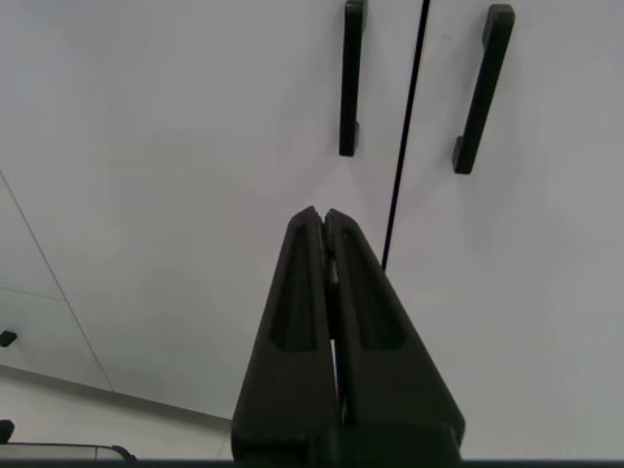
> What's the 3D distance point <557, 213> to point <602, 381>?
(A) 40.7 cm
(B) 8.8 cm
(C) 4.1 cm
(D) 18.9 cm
(D) 18.9 cm
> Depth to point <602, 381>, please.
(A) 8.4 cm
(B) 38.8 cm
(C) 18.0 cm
(B) 38.8 cm
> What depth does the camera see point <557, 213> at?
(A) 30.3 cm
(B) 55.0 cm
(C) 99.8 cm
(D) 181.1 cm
(A) 30.3 cm
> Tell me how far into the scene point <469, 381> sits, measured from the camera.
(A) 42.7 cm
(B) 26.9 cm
(A) 42.7 cm
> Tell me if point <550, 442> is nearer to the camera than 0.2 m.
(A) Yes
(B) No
(B) No
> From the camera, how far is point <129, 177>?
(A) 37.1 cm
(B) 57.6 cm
(A) 37.1 cm
